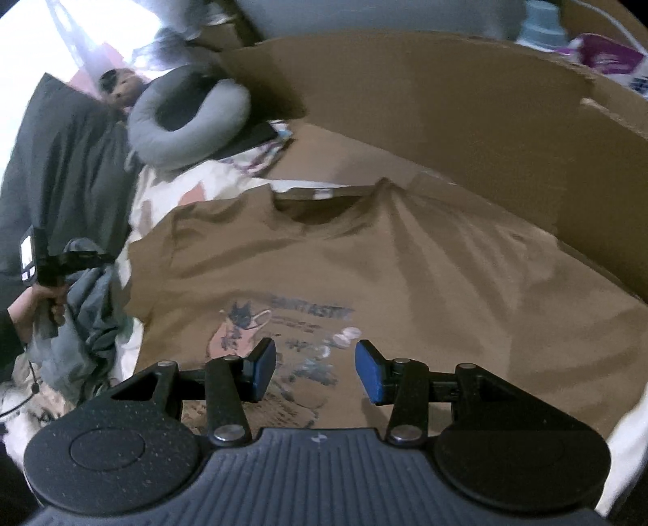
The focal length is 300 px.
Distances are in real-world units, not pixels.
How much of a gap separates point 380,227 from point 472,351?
184mm

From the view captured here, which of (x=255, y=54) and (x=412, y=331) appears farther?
(x=255, y=54)

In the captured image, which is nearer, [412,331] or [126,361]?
[412,331]

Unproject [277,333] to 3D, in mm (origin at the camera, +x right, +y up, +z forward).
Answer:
(-60, -70, 371)

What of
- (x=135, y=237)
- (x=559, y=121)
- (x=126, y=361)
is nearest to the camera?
(x=559, y=121)

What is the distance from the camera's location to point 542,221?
284 millimetres

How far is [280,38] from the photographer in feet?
1.174

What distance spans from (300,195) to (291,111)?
27.0cm

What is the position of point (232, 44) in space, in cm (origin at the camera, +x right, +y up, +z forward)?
(-17.4, 43.9, 41.8)

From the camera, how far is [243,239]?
1.474 ft

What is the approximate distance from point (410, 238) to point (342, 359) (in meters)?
0.160

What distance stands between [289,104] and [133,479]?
0.648 m

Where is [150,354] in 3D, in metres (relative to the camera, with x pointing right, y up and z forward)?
(-0.310, -0.136, 0.457)

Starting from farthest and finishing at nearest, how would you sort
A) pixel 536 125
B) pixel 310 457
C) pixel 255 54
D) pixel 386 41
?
pixel 255 54
pixel 386 41
pixel 536 125
pixel 310 457

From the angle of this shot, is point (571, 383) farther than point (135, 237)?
No

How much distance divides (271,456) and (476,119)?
0.332 m

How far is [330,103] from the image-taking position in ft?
1.489

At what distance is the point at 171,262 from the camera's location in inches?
19.86

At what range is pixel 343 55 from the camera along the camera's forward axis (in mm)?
319

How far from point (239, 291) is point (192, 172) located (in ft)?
0.908

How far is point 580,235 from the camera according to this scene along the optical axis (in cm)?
23.5

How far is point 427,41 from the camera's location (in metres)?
0.216

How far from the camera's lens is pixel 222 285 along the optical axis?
1.448 feet
